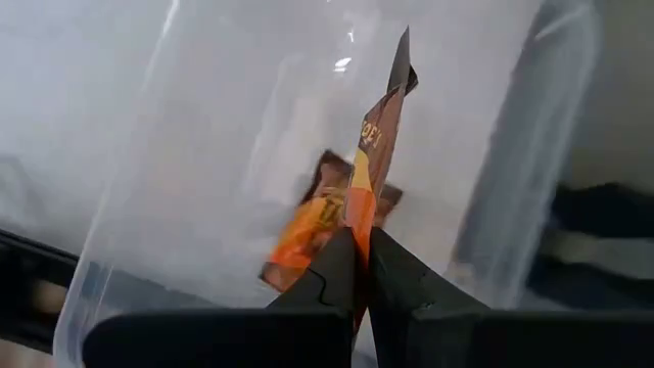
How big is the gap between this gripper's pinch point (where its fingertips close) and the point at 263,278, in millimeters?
208

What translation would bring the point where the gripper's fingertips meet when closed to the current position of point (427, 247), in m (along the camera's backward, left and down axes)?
(-0.203, -0.083, 0.039)

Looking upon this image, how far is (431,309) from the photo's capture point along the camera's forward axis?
0.189 feet

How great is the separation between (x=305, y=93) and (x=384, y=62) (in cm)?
8.0

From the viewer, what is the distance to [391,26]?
12.06 inches

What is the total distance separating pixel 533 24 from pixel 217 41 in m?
0.30

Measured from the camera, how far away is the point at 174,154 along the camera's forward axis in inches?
11.61

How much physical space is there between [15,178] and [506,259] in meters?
0.45

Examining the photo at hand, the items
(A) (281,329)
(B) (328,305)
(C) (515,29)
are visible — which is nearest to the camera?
(A) (281,329)

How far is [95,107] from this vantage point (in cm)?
28.9

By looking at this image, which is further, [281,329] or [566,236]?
[566,236]

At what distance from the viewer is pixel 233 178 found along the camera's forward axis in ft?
0.98

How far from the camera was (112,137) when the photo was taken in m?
0.29

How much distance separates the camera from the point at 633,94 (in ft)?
1.07

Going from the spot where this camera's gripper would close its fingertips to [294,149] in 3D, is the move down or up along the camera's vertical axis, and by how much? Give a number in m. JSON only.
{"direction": "up", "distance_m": 0.053}

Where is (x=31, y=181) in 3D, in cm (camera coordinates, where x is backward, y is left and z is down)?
(-28.7, 26.1, -0.5)

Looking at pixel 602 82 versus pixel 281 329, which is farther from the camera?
pixel 602 82

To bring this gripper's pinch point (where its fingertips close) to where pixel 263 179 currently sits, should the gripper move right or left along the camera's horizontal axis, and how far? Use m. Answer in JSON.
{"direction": "left", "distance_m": 0.070}

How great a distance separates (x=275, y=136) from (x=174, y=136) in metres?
0.09

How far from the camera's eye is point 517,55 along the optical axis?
1.034 feet

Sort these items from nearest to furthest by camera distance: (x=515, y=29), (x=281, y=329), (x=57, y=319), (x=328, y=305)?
(x=281, y=329) → (x=328, y=305) → (x=57, y=319) → (x=515, y=29)

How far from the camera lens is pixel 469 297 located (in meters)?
0.06

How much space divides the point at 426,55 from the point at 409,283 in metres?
0.29

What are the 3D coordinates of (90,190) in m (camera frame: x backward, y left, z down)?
(-0.290, 0.211, 0.003)

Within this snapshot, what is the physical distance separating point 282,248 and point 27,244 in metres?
0.22

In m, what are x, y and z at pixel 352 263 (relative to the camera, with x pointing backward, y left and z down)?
(-0.079, -0.005, 0.018)

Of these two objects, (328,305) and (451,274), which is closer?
(328,305)
